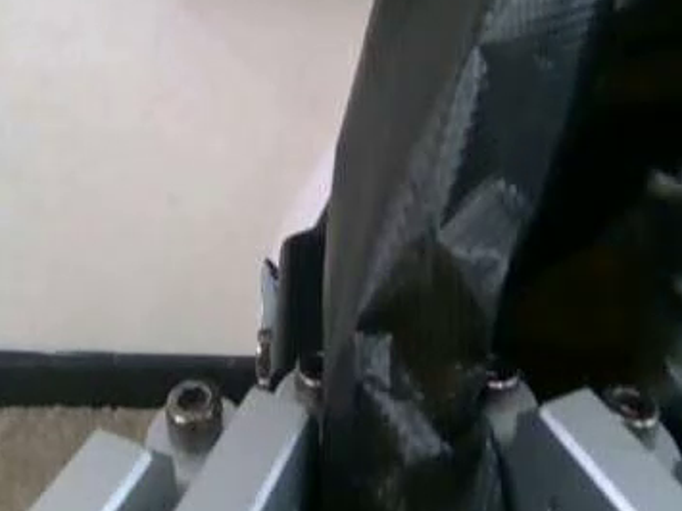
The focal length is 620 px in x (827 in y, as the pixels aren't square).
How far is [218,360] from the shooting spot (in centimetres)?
58.4

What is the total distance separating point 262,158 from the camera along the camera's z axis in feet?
1.567

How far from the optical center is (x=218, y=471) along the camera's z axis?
7.8 centimetres

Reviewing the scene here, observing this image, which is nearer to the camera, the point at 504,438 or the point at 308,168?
the point at 504,438

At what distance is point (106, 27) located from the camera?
38.4 centimetres

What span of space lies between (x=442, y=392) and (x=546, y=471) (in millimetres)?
16

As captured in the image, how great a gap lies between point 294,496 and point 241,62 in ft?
1.209

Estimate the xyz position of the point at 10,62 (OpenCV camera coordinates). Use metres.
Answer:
(-0.208, -0.091, 0.377)

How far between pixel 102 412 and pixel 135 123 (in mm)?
232

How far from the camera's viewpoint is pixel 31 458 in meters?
0.518

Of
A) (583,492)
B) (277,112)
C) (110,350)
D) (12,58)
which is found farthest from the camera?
(110,350)

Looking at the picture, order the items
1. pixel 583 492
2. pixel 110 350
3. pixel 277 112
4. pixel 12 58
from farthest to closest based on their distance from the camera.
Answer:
pixel 110 350, pixel 277 112, pixel 12 58, pixel 583 492

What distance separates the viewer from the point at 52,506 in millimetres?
73

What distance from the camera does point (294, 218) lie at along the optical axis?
517 mm

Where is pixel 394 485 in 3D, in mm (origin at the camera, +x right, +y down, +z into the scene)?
(7, 23, 85)

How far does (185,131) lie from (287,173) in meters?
0.086

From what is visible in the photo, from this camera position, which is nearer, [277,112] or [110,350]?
[277,112]

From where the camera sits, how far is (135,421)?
56.6 cm

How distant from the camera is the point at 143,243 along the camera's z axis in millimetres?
489

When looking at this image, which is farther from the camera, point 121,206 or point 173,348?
point 173,348

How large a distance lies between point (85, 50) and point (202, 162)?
10.7 cm

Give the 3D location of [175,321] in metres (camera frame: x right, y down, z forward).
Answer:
(-0.146, 0.044, 0.547)
